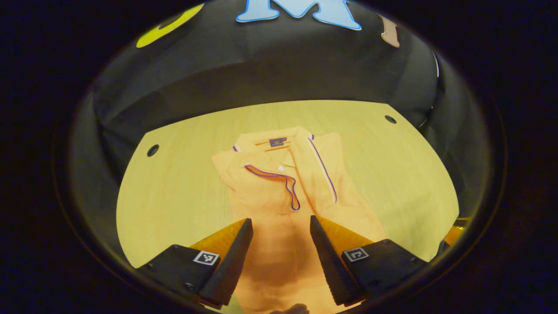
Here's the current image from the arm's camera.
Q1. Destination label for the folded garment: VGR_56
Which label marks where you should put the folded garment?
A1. The folded garment should go to VGR_56.

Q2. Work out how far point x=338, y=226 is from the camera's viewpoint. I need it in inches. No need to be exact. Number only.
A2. 4

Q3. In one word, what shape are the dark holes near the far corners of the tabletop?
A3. Round

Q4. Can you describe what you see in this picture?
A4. A pale orange collared shirt lies on a light wooden table in front of my two gripper jaws, with dark fabric and large coloured letters behind it.

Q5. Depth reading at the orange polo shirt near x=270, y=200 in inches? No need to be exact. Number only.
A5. 9

